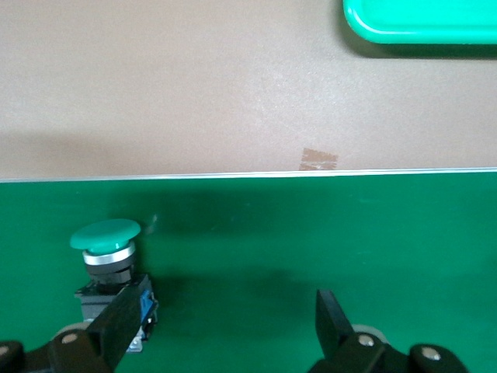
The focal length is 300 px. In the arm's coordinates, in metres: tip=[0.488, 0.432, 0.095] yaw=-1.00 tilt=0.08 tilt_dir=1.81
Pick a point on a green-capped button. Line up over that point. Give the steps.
Green-capped button: pixel (104, 237)
Spot straight below the gripper: (237, 276)
Error right in the picture ≈ -0.077 m
Error up in the picture ≈ 0.029 m
Picture right, in the arm's axes = (cos(yaw), sin(yaw)) = (cos(-1.00), sin(-1.00)) = (0.540, -0.841)
Picture up, in the arm's axes = (-sin(yaw), cos(yaw)) = (0.841, 0.540)
Move = error right · picture right + error up · picture up = -0.077 · (0.540, -0.841) + 0.029 · (0.841, 0.540) = (-0.017, 0.080) m
Target = tip + move = (0.488, 0.432) + (-0.017, 0.080) = (0.471, 0.512) m
Length of the move = √((-0.017)² + 0.080²) = 0.082 m
Already lined up (within 0.02 m)? 0.082 ≥ 0.02, so no
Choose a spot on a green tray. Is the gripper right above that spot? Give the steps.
Green tray: pixel (382, 21)
Spot straight below the gripper: (237, 276)
Error right in the picture ≈ 0.110 m
Error up in the picture ≈ 0.181 m
Picture right, in the arm's axes = (cos(yaw), sin(yaw)) = (cos(-1.00), sin(-1.00)) = (0.540, -0.841)
Picture up, in the arm's axes = (-sin(yaw), cos(yaw)) = (0.841, 0.540)
Move = error right · picture right + error up · picture up = 0.110 · (0.540, -0.841) + 0.181 · (0.841, 0.540) = (0.212, 0.005) m
Target = tip + move = (0.488, 0.432) + (0.212, 0.005) = (0.700, 0.437) m
Length of the move = √(0.212² + 0.005²) = 0.212 m
Lined up (within 0.02 m)? 0.212 ≥ 0.02, so no
